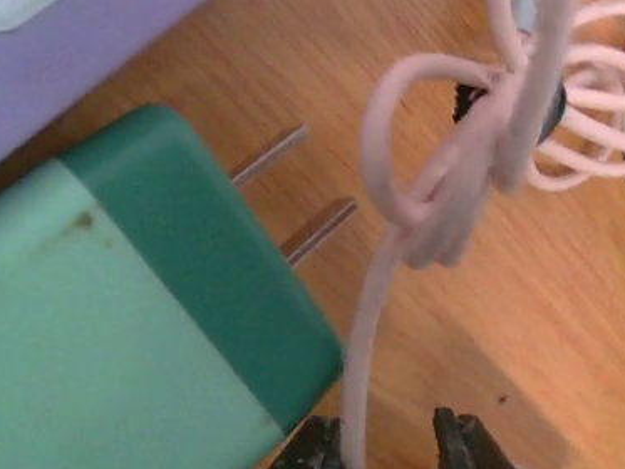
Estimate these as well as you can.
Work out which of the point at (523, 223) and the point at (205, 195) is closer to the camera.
the point at (205, 195)

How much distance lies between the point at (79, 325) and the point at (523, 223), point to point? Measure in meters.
roughly 0.092 meters

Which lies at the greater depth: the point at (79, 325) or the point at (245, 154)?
the point at (245, 154)

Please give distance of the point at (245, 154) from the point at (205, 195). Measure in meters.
roughly 0.030 meters

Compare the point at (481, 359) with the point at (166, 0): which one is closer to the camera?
the point at (166, 0)

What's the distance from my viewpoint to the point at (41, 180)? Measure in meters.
roughly 0.067 meters

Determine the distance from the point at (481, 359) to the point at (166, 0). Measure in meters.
roughly 0.090 meters

